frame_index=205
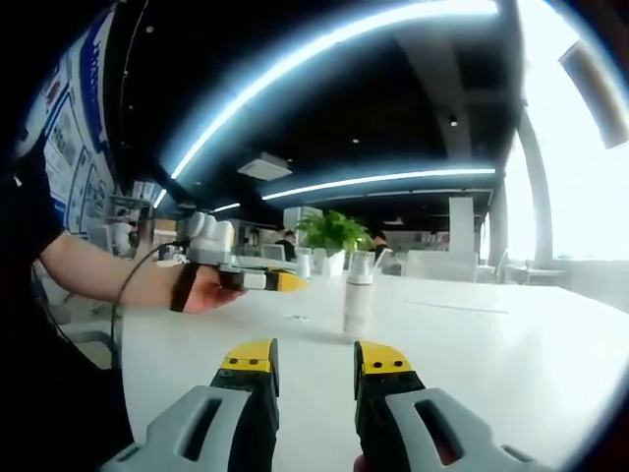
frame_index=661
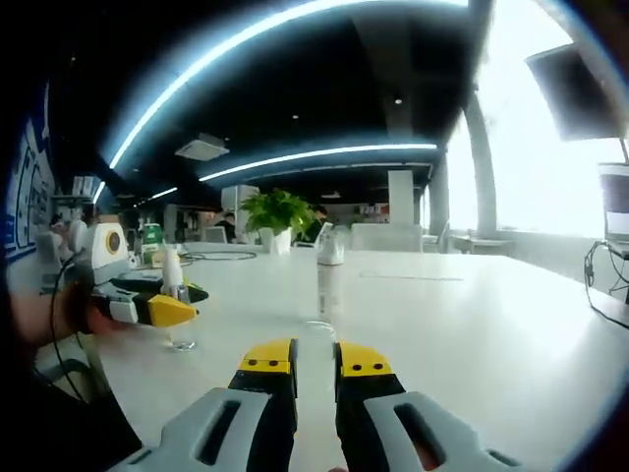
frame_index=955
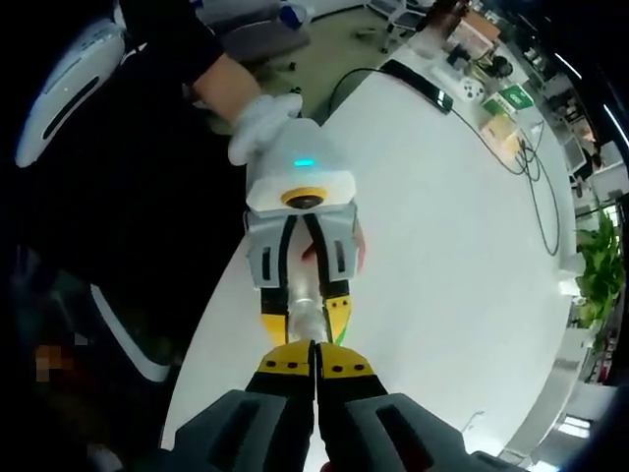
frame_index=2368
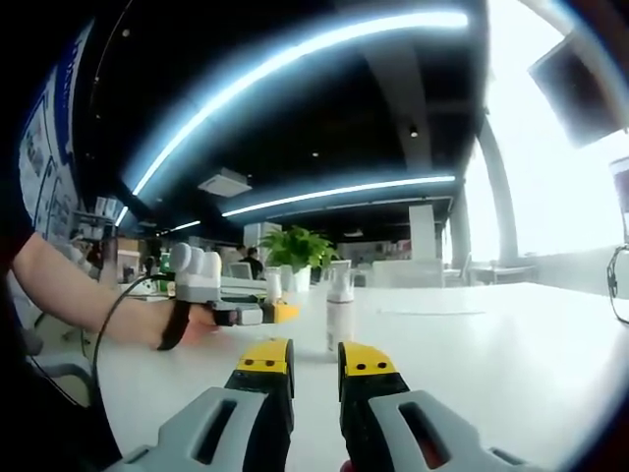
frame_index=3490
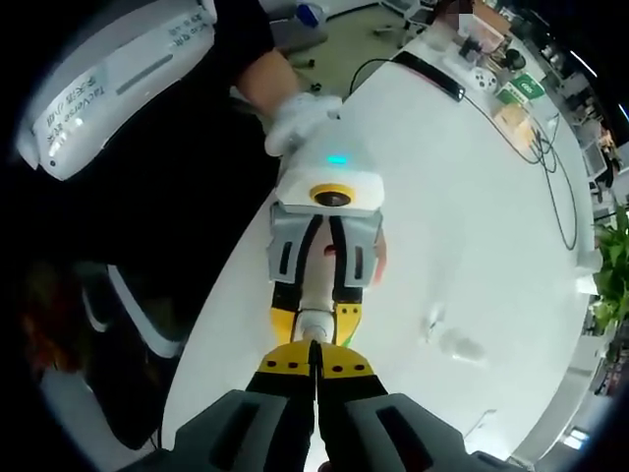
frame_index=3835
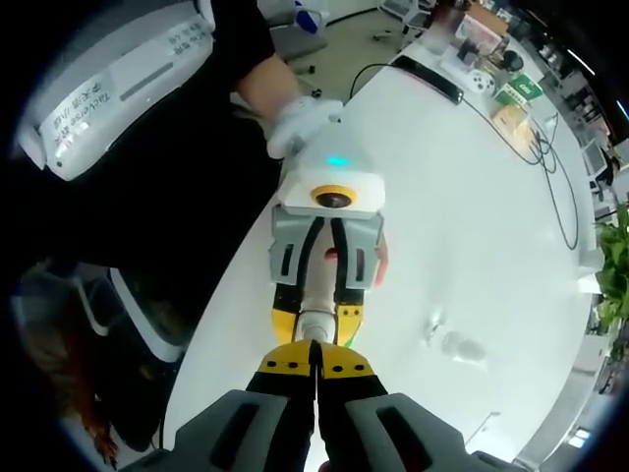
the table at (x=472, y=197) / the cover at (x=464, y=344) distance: 22 centimetres
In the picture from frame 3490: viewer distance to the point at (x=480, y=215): 26 centimetres
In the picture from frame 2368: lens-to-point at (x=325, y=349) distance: 28 centimetres
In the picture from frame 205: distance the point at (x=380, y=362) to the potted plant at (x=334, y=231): 87 centimetres
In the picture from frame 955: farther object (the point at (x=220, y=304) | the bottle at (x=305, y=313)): The point at (x=220, y=304)
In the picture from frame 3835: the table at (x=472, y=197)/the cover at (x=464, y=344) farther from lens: The table
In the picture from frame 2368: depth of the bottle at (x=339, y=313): 24 centimetres
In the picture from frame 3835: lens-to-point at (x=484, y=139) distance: 28 centimetres
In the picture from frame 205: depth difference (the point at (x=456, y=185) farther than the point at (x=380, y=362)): 386 centimetres
